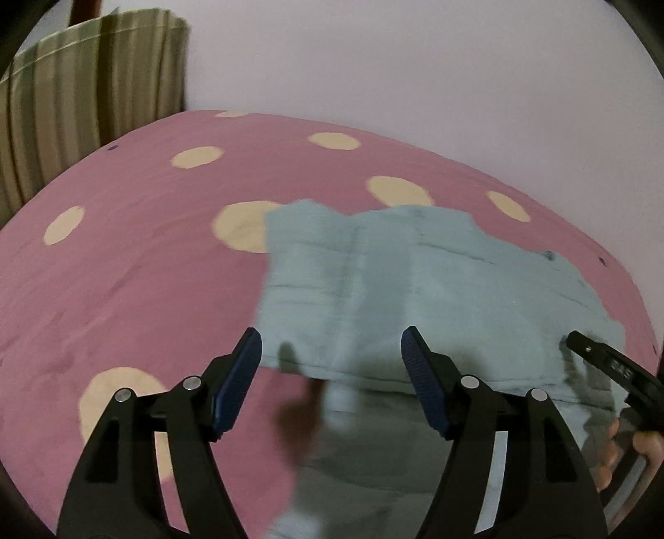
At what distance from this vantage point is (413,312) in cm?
21.2

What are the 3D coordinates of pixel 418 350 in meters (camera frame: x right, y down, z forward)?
(0.035, 0.033, 0.098)

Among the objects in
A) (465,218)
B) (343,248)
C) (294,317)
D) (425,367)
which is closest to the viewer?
(425,367)

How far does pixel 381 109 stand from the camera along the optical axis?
56.2cm

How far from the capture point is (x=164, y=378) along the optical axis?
0.514 ft

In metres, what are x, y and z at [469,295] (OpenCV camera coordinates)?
(0.139, 0.026, 0.234)

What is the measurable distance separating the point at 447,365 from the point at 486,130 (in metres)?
0.648

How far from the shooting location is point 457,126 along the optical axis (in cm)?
51.3

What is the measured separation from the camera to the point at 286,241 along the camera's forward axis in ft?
0.828

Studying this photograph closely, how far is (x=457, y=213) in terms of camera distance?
1.079ft

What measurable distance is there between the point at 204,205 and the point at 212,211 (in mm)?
22

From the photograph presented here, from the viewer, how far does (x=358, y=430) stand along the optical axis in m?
0.151

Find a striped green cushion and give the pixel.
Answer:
[83,91]

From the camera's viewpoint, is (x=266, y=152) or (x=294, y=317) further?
(x=266, y=152)

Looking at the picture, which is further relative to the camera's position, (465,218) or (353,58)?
(353,58)

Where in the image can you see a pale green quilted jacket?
[415,290]

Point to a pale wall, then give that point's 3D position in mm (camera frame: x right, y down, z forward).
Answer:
[415, 62], at (201, -499, 450)

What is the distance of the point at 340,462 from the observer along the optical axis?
13.5 centimetres

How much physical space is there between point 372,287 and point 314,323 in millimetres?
64

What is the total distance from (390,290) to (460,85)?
568 mm
